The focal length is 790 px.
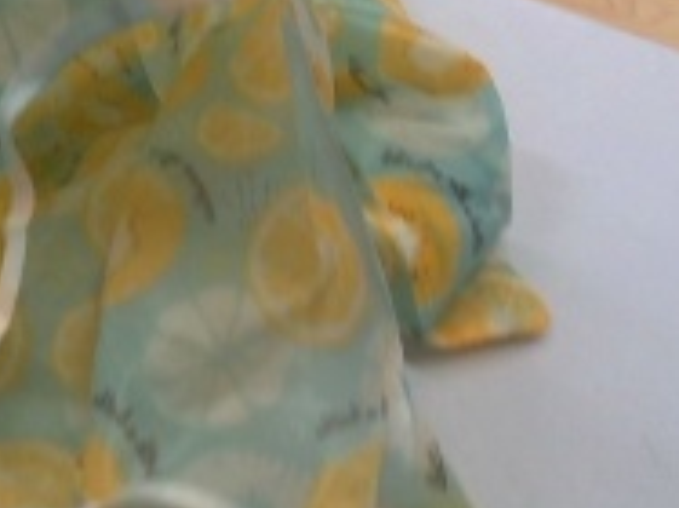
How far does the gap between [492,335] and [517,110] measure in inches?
5.51

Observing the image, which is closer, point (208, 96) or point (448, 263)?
point (208, 96)

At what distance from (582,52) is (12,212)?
0.303 metres

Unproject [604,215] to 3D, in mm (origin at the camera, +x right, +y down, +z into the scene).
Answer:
(104, -15, 330)

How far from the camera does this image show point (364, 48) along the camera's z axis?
11.09 inches

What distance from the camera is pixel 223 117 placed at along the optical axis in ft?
0.644

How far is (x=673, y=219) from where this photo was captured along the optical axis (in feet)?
1.079

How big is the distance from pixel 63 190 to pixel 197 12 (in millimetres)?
62

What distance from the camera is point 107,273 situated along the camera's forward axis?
0.685ft

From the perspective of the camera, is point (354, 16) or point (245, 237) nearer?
point (245, 237)

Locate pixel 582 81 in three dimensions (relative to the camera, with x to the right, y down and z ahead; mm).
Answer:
(114, -82, 395)

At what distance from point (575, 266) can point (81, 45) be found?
7.90 inches

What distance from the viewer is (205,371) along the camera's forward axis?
201mm

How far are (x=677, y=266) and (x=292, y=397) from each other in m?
0.179

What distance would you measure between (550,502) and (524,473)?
0.036 feet

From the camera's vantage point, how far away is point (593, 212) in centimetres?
33.1

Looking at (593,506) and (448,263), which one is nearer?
(593,506)

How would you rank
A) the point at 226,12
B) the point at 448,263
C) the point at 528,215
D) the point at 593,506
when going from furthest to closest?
the point at 528,215, the point at 448,263, the point at 593,506, the point at 226,12

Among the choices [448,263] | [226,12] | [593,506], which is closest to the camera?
[226,12]

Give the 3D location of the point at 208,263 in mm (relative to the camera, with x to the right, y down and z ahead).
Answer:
(-35, 2, 204)

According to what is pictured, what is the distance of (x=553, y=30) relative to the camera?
1.396 ft

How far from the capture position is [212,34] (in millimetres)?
191

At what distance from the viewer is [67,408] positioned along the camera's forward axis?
0.213m
